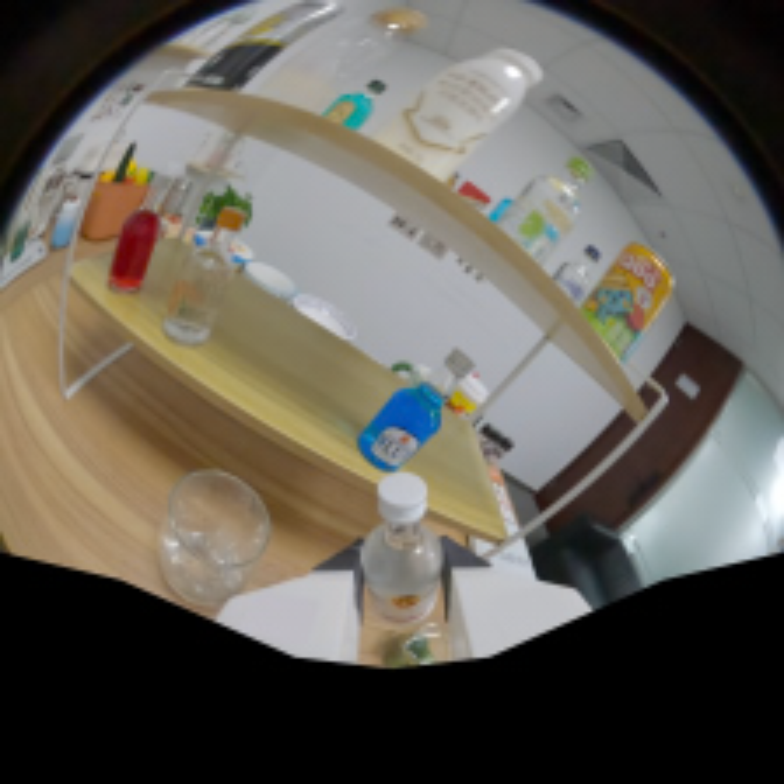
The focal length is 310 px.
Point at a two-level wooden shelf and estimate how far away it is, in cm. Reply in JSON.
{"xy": [264, 351], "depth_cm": 23.6}
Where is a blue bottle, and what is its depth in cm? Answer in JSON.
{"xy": [404, 428], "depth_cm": 20.2}
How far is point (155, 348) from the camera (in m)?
0.156
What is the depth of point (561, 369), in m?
2.176
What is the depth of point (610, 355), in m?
0.155
